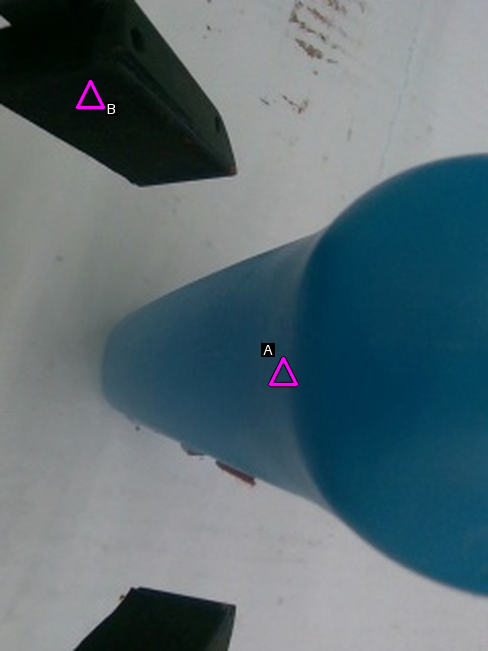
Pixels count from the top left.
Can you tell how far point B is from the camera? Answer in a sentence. Seen from the camera, point B lies at a depth of 2.5 in.
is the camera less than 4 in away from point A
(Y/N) Y
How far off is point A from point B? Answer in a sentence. The 3D distance between point B and point A comes to 1.9 in.
